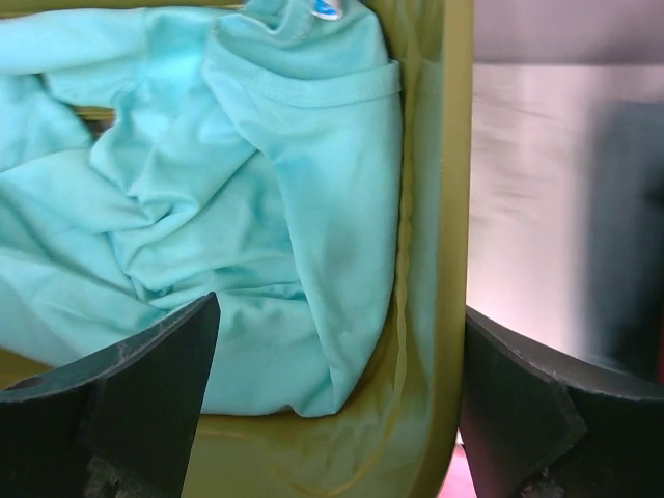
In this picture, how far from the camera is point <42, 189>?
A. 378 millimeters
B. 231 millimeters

B

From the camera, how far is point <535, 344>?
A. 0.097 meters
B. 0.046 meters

A

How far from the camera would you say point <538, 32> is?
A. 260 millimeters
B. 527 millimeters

A

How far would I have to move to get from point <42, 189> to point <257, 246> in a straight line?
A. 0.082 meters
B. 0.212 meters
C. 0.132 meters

C

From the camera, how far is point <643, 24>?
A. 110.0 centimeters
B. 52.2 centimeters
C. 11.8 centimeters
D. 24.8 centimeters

D

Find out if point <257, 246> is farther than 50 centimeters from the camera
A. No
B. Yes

A

